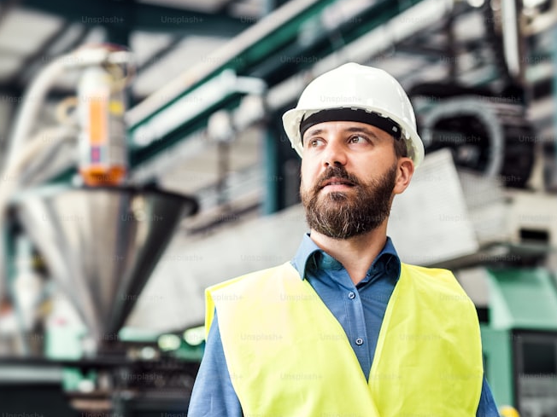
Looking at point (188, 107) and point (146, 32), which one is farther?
point (146, 32)

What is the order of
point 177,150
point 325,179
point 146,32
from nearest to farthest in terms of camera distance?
1. point 325,179
2. point 146,32
3. point 177,150

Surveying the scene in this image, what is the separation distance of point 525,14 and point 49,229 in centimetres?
305

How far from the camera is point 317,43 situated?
19.4 ft

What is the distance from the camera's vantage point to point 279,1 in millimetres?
6256

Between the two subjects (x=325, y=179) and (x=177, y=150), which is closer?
(x=325, y=179)

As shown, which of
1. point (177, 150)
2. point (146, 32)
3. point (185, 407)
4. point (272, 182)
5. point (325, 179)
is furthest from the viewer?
point (177, 150)

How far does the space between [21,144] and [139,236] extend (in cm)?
129

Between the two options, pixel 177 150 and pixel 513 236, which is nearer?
pixel 513 236

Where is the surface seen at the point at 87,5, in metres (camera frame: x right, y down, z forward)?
(-1.87, -2.00, 8.25)

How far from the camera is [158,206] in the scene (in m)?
5.27

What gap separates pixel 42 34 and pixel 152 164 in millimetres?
2107

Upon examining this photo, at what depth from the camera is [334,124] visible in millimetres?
1745

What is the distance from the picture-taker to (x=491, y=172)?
4021mm

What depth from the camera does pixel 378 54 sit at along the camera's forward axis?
6.22m

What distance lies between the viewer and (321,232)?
5.74 feet

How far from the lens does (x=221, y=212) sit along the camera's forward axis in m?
9.95

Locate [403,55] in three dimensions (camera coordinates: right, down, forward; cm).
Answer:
(151, -184, 1025)

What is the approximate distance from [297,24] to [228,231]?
4.88ft

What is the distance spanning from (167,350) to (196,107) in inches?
98.5

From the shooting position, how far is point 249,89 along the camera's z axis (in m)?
6.62

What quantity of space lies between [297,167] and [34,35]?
4.41m

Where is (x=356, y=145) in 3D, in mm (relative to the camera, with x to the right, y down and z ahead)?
(160, -129, 1742)
